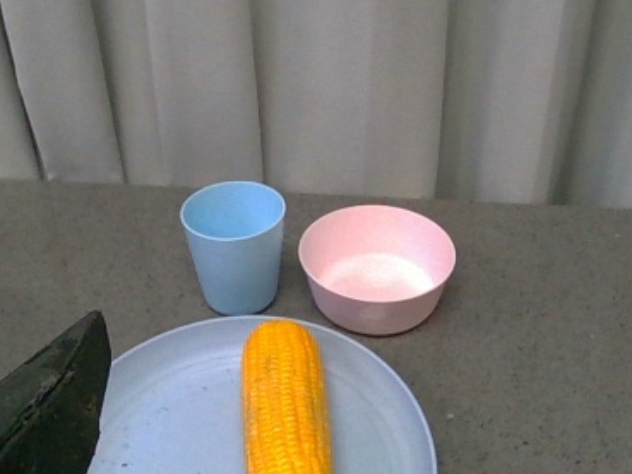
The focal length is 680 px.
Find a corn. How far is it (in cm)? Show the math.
Position in the image: (286, 420)
Opposite edges: (245, 450), (329, 444)
Span in the image = sqrt((329 - 245)^2 + (450 - 444)^2) = 84 px
Real span ≈ 4.7 cm
Distance from the camera = focal length * real span / span in the image = 680 * 4.7 / 84 = 38.0 cm
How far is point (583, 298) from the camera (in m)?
0.546
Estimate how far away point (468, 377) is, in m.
0.474
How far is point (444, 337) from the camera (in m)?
0.508
